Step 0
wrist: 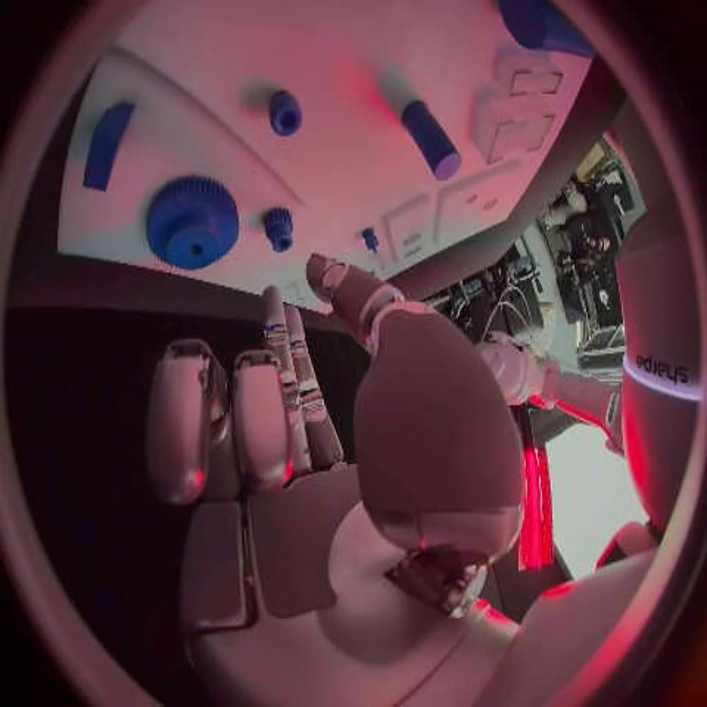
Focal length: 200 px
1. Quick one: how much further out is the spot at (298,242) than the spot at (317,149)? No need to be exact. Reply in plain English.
By about 8 centimetres.
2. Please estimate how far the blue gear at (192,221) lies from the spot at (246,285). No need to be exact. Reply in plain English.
I'd say 12 centimetres.
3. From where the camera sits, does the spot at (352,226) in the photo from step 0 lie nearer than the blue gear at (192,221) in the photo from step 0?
No.
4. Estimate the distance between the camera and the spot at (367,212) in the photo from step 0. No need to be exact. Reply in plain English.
It's 17 centimetres away.
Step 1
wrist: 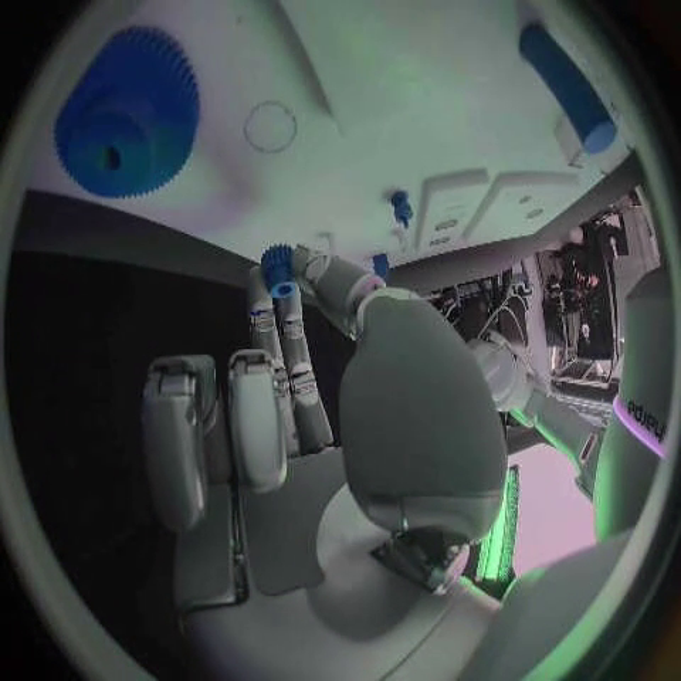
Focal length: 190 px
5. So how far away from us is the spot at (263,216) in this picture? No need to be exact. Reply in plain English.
About 12 centimetres from the camera.
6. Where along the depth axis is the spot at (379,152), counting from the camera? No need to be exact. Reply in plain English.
Looks like 9 centimetres.
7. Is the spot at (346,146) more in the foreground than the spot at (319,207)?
Yes.
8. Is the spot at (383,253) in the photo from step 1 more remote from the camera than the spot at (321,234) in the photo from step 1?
Yes.
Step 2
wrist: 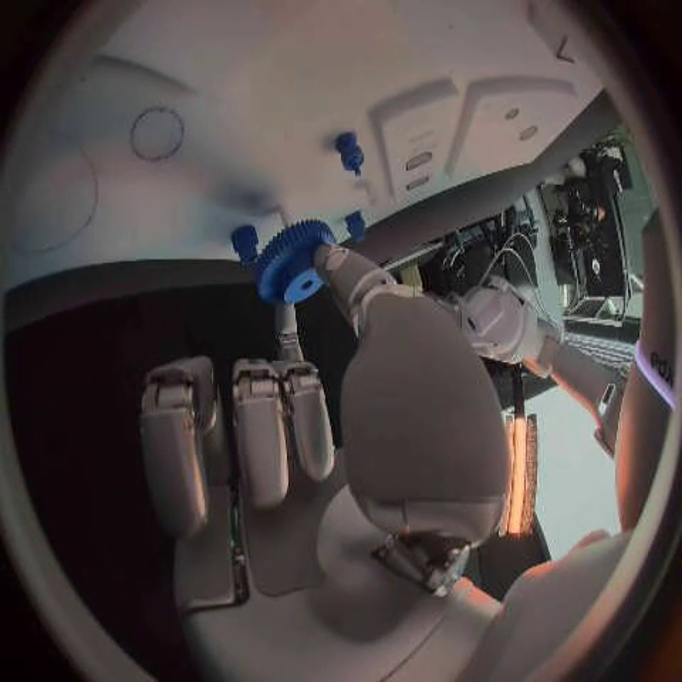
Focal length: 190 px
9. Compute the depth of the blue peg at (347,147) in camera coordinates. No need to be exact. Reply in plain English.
9 centimetres or so.
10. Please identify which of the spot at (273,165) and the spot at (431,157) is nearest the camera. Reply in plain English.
The spot at (273,165), I think.
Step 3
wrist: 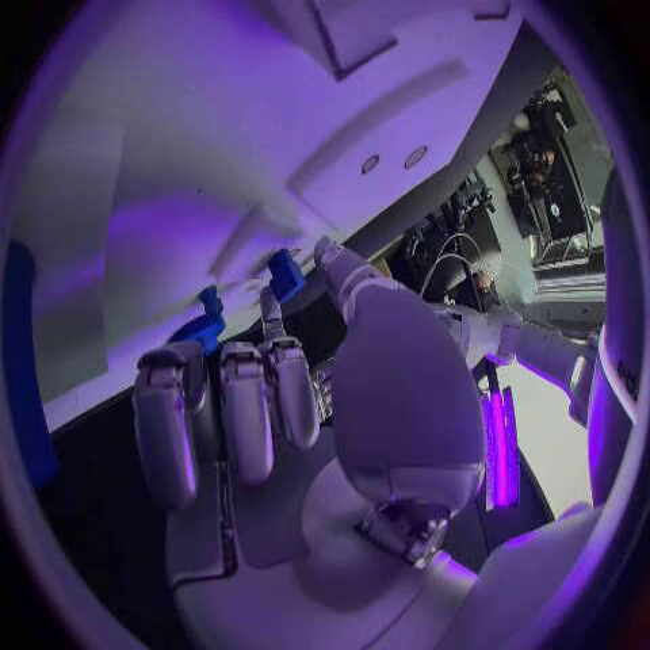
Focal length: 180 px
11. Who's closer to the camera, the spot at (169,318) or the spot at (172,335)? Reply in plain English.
The spot at (169,318) is nearer the lens.
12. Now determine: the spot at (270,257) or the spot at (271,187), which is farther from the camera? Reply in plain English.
The spot at (270,257) is the farther one.
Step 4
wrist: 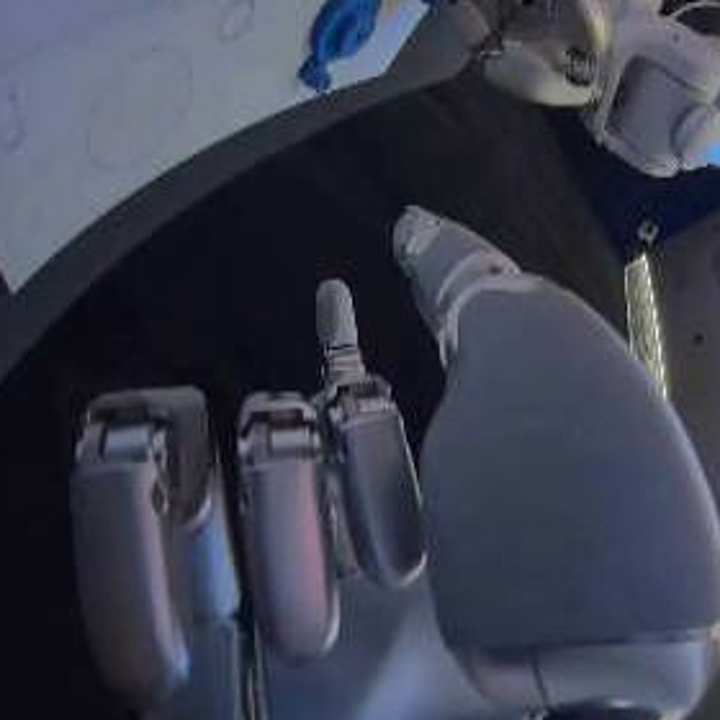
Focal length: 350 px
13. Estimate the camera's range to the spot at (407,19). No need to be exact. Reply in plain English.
The depth is 29 centimetres.
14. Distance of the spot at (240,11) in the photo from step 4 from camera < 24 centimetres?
Yes.
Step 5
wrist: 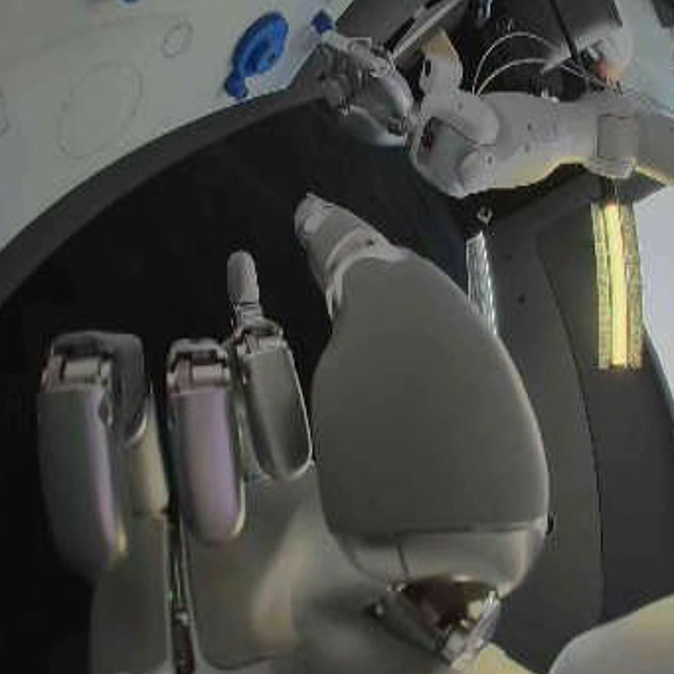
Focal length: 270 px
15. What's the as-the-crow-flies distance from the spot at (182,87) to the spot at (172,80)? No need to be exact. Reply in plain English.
Around 2 centimetres.
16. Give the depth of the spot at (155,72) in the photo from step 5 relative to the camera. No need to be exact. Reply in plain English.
I'd estimate 12 centimetres.
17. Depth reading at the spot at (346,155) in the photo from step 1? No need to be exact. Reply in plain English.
I'd estimate 9 centimetres.
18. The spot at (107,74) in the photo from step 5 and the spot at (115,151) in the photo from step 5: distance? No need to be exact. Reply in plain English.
Around 7 centimetres.
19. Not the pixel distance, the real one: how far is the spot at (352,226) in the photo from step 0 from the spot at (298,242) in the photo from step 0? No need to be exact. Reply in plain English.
Somewhere around 6 centimetres.
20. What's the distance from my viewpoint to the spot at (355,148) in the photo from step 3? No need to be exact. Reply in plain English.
Close to 7 centimetres.
